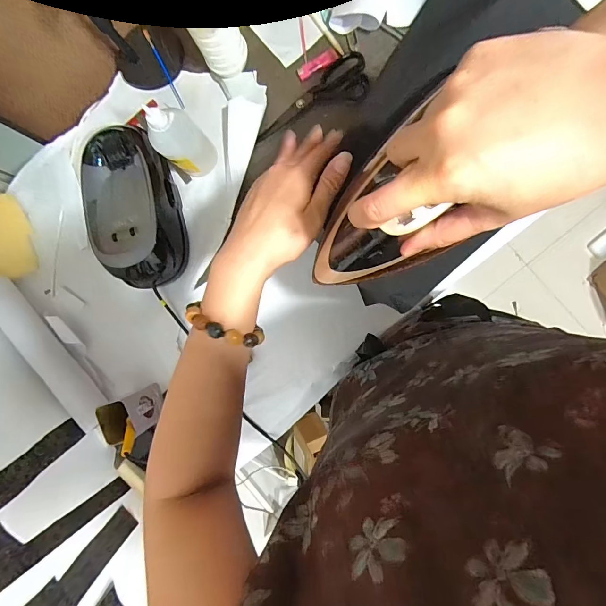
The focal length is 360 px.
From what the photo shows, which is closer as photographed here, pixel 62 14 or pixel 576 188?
pixel 576 188

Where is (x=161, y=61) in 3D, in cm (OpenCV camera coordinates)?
(-26.6, -45.4, 67.9)

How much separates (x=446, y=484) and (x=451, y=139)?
0.587ft

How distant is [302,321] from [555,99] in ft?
1.821

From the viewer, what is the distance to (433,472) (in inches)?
8.18

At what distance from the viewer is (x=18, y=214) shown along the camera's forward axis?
757mm

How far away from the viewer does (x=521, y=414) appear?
0.196 meters

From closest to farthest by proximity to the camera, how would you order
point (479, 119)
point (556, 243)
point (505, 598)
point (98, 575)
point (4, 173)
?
point (505, 598) < point (479, 119) < point (98, 575) < point (4, 173) < point (556, 243)

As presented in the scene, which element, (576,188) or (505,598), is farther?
(576,188)

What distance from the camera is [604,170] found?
16.6cm

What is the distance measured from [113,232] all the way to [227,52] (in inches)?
14.30

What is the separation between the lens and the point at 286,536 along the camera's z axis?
257mm

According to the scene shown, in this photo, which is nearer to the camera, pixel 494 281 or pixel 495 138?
pixel 495 138

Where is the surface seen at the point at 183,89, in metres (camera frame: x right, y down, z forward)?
(-0.225, -0.401, 0.679)

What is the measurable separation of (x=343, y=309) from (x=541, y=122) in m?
0.547

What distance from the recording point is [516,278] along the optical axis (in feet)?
4.303

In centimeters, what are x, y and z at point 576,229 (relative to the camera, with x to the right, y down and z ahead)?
(95.4, -25.7, 126.4)

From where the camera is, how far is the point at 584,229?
4.142ft

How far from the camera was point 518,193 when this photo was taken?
175mm

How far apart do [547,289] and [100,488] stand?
1450mm

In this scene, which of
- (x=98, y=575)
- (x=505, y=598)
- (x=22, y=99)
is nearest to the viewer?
(x=505, y=598)

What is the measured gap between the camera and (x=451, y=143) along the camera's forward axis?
0.173m

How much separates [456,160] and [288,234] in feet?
0.542
